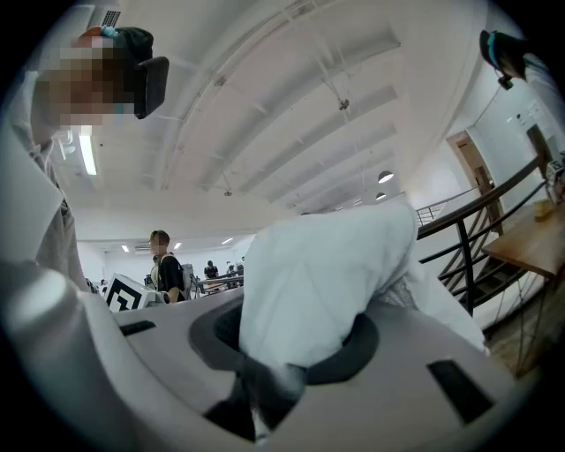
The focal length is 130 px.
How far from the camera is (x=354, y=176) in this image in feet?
16.188

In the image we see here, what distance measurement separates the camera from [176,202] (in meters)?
3.317

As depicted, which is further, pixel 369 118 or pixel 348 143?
pixel 348 143

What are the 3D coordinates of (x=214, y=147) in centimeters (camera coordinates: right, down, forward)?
(-160.6, -175.0, 266.5)

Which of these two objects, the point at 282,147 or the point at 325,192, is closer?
the point at 282,147

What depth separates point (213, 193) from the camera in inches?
168.95

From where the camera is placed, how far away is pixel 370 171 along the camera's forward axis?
472.7cm

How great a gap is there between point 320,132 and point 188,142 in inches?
122.61

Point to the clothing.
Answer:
[327,283]

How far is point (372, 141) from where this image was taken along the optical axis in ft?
11.393

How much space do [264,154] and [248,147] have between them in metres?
0.557

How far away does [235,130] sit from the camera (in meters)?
2.419

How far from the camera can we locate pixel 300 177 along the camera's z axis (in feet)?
16.236

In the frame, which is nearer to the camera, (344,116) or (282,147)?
(344,116)

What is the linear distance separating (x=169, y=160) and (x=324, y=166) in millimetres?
4550

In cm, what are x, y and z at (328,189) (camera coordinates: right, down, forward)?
(193.3, -146.9, 554.2)

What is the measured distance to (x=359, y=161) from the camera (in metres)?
4.241

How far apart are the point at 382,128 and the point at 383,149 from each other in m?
0.938
